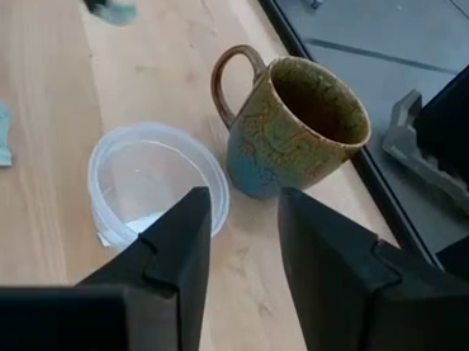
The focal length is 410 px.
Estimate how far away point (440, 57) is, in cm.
347.1
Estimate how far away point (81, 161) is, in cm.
33.2
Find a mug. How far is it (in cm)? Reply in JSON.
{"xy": [306, 143], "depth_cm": 30.5}
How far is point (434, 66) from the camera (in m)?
3.28
